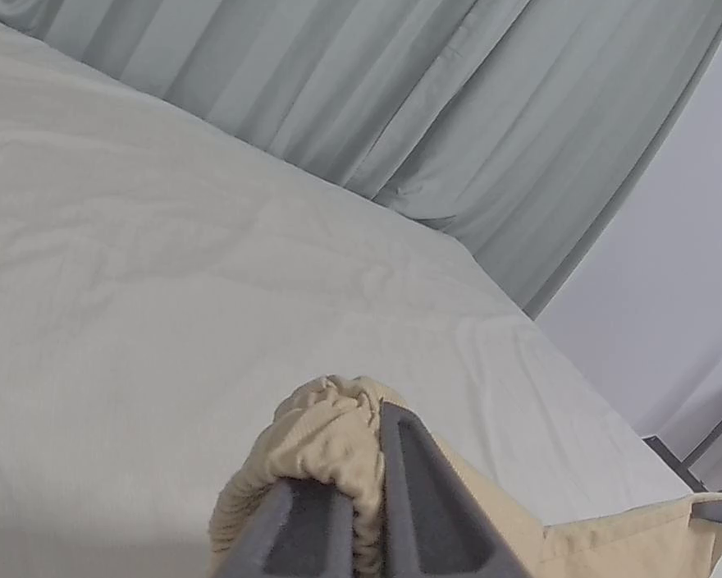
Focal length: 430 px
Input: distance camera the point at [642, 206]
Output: Roughly 186.4 cm from the viewpoint.
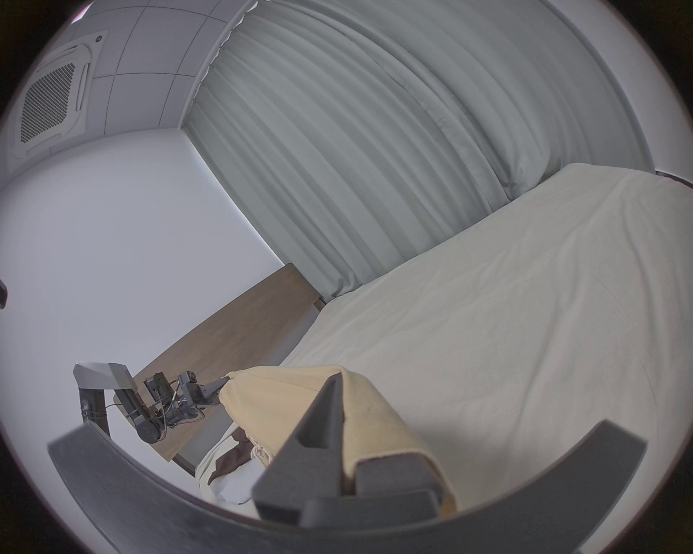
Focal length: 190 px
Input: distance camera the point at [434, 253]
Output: Roughly 95.8 cm from the viewpoint.
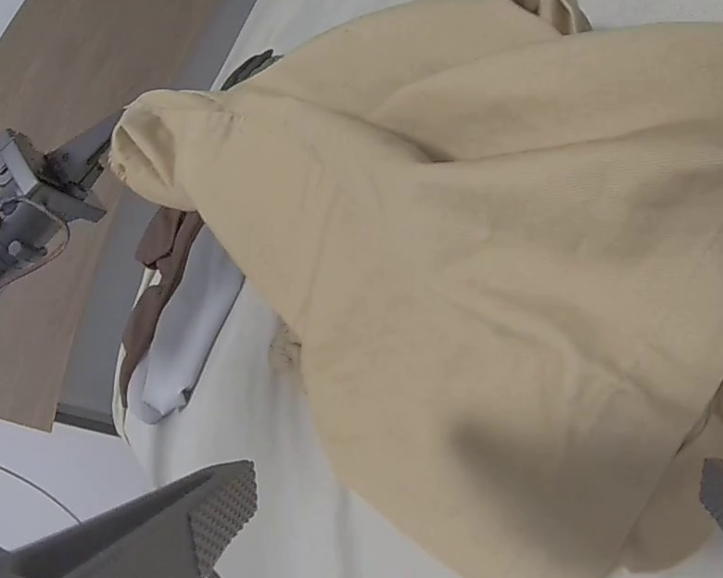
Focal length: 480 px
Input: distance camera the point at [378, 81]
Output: Roughly 23.1 cm from the viewpoint.
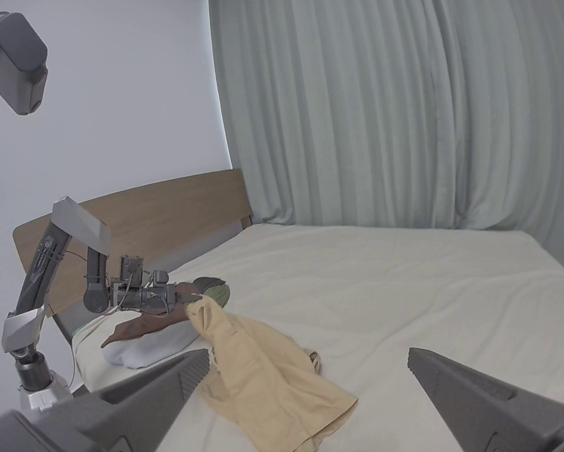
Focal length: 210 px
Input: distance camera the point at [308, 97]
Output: Roughly 126.4 cm from the viewpoint.
